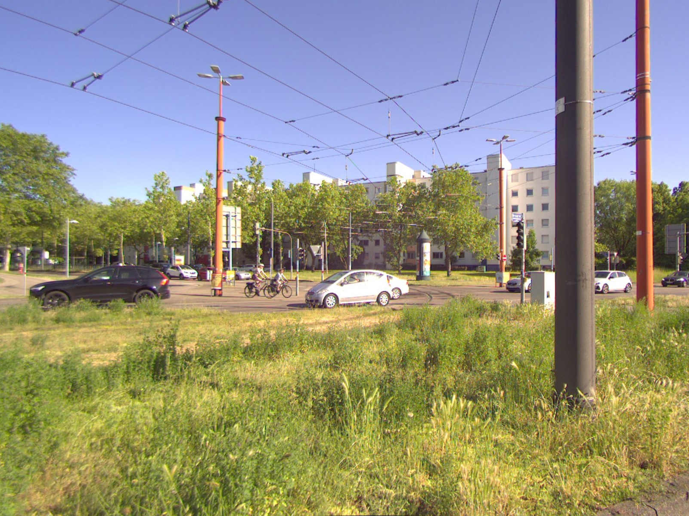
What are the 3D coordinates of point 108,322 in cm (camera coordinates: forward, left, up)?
(1102, 585, -155)

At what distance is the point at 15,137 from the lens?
5887 cm

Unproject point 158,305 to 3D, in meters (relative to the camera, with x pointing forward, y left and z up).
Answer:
(13.87, 5.84, -1.45)

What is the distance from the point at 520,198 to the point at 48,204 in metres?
75.0

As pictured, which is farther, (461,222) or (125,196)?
(125,196)

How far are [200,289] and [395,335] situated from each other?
21903mm

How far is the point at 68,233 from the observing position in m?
76.5

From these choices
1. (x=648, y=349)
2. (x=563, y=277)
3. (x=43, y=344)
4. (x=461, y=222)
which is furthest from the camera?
(x=461, y=222)

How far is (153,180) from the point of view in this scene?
61.9 m

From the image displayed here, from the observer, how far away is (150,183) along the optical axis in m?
61.4

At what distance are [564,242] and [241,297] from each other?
20.5 metres

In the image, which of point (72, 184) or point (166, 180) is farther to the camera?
point (72, 184)

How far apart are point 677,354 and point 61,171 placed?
74066 mm

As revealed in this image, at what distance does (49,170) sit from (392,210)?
49008 mm

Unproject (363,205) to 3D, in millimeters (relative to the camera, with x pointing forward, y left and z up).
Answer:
(61997, -2878, 7389)

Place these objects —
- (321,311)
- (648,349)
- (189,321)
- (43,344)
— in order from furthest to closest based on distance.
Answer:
1. (321,311)
2. (189,321)
3. (43,344)
4. (648,349)

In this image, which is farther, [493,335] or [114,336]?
[114,336]

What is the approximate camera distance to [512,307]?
11830 mm

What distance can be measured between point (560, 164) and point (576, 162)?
0.42 feet

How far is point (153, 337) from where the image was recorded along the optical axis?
8.46m

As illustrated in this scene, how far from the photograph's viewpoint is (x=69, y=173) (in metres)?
67.6

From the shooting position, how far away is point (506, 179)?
77.6 meters

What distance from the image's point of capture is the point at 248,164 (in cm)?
5127
